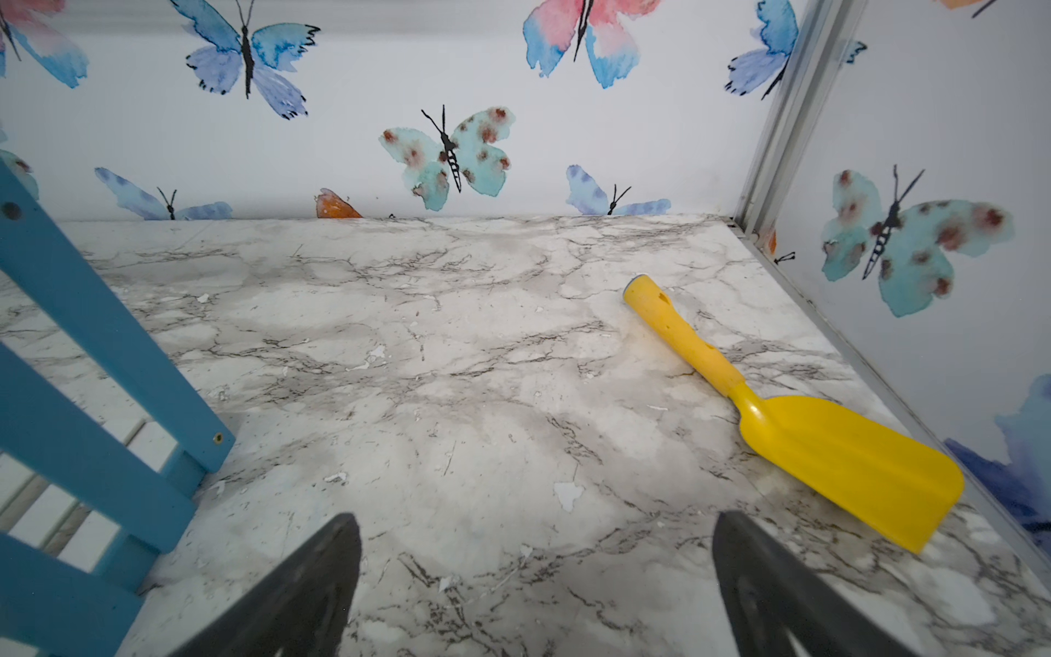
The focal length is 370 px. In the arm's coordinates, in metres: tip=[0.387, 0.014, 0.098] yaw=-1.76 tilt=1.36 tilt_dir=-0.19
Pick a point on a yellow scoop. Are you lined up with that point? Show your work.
Yellow scoop: at (895, 482)
Going straight down, the gripper lands at: (526, 642)
Error right in the picture ≈ 0.183 m
Error up in the picture ≈ 0.058 m
Picture right, in the arm's axes = (cos(yaw), sin(yaw)) = (cos(-1.76), sin(-1.76)) = (-0.188, -0.982)
Picture up, in the arm's axes = (-sin(yaw), cos(yaw)) = (0.982, -0.188)
Move = error right · picture right + error up · picture up = 0.183 · (-0.188, -0.982) + 0.058 · (0.982, -0.188) = (0.023, -0.191) m
New position = tip + move = (0.387, 0.014) + (0.023, -0.191) = (0.410, -0.177) m
Length of the move = √(0.023² + (-0.191)²) = 0.192 m
Lined up (within 0.02 m)? 0.192 ≥ 0.02, so no
